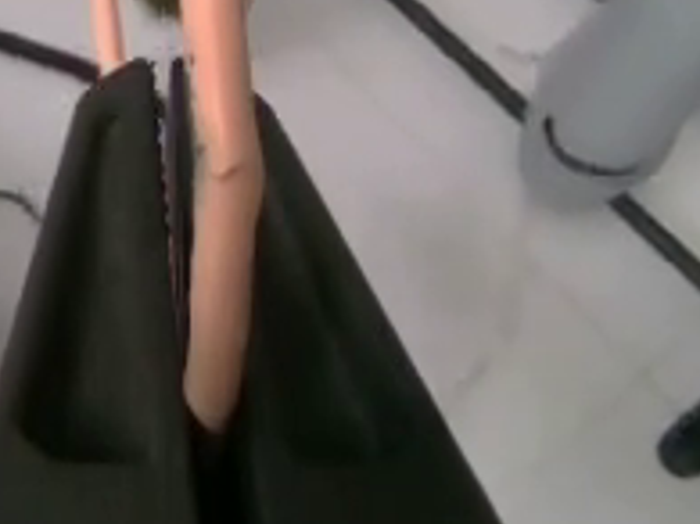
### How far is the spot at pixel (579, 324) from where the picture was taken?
~111.0 centimetres

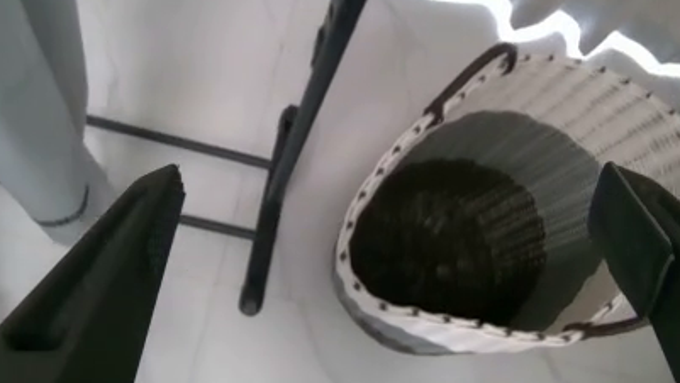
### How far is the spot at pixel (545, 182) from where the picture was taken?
~94.3 centimetres

